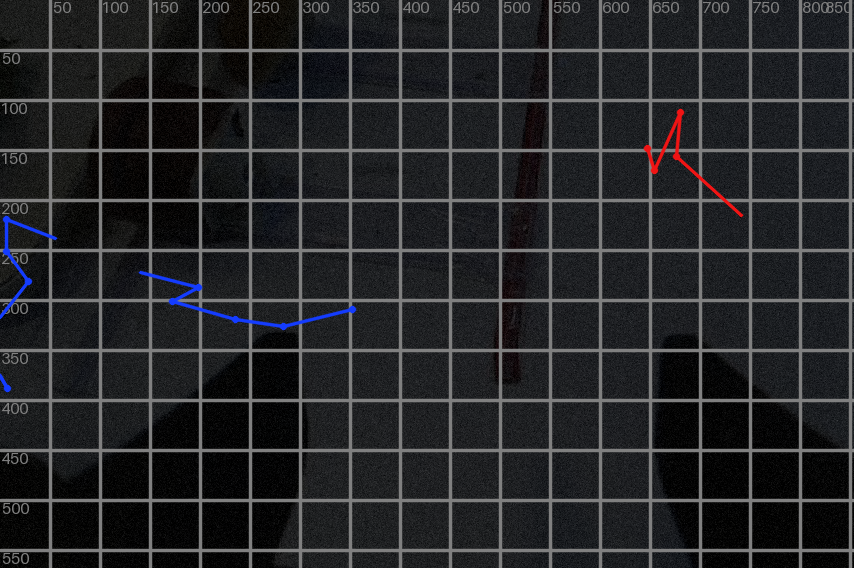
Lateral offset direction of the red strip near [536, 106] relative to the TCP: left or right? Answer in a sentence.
For alignment with the red strip near [536, 106], the direction of travel is right.

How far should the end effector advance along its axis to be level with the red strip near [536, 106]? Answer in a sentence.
The forward distance from the fingertips along the tool axis to the red strip near [536, 106] is 28 centimetres.

